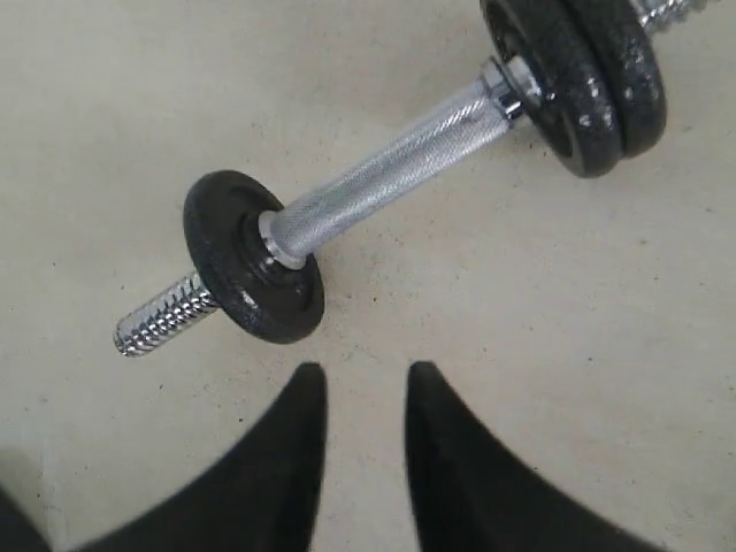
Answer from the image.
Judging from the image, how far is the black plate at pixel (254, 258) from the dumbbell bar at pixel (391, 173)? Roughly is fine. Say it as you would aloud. Seven centimetres.
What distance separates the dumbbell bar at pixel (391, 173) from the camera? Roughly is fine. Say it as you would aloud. Twenty-two centimetres.
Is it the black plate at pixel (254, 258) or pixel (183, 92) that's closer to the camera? The black plate at pixel (254, 258).
